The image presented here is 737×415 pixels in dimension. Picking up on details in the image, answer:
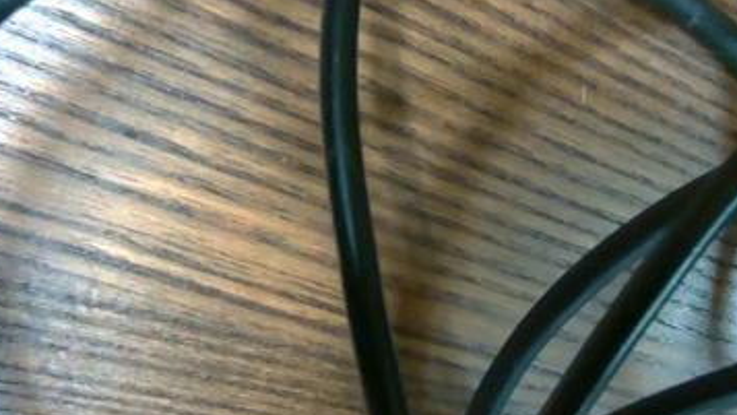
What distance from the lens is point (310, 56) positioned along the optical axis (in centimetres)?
7.9

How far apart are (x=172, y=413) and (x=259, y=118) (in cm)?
3.9

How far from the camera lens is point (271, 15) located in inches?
3.03

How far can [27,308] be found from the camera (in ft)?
0.269

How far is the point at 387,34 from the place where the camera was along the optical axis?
0.079 m

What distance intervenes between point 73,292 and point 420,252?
4.1 centimetres

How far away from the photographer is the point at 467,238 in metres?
0.086

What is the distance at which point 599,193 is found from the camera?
87 mm

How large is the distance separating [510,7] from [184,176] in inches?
1.68

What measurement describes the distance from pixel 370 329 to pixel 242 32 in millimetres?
37

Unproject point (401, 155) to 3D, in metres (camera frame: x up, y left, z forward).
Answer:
(0.006, -0.004, 0.083)

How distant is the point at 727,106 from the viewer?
0.283ft

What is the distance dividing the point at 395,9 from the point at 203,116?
2.5 centimetres

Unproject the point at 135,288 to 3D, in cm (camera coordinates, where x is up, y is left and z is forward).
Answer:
(-1.0, 2.7, 8.3)

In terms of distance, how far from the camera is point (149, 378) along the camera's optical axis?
0.086 metres

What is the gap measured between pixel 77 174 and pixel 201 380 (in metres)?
0.029

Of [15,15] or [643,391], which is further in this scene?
[643,391]

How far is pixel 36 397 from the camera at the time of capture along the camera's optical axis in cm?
8.5

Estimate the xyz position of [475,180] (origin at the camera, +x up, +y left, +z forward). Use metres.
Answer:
(0.003, -0.014, 0.085)
